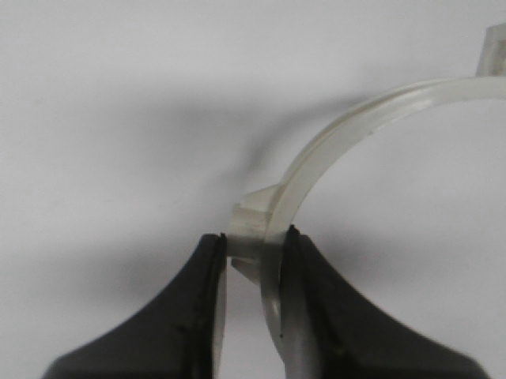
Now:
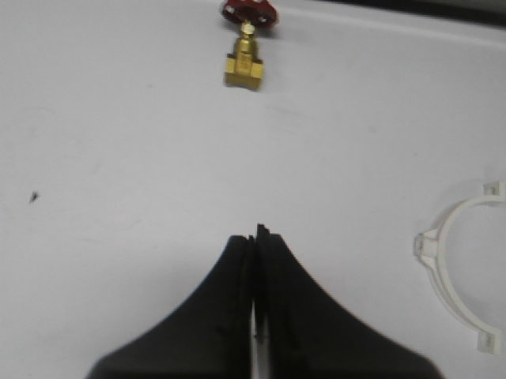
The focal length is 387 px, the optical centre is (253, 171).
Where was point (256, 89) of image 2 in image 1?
out of view
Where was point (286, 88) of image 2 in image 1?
out of view
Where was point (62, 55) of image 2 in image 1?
out of view
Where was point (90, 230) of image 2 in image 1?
out of view
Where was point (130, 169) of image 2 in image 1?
out of view
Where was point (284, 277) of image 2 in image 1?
on the gripper
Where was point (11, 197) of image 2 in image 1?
out of view
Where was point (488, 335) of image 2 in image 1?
out of view
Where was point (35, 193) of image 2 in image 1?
out of view
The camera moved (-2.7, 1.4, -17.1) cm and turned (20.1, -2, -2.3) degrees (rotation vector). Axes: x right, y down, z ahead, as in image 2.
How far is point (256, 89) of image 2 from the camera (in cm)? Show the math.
Same point in image 1: out of view, so can't triangulate
Depth by eye ≈ 37.9 cm
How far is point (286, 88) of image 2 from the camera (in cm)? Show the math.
Same point in image 1: out of view, so can't triangulate
Depth by eye ≈ 38.3 cm
